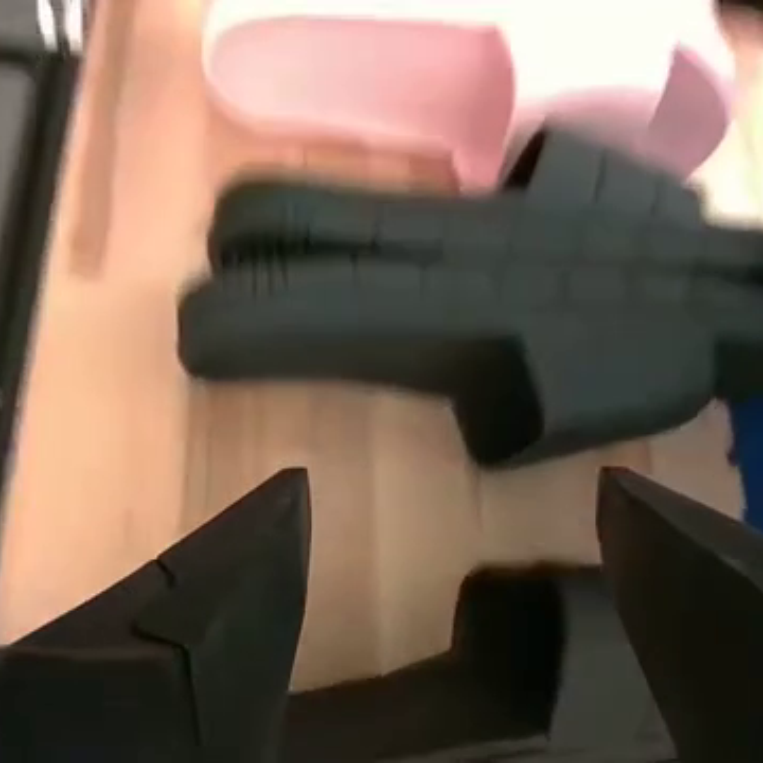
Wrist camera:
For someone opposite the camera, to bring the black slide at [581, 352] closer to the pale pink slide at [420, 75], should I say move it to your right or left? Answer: right
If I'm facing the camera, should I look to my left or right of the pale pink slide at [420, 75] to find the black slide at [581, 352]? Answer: left
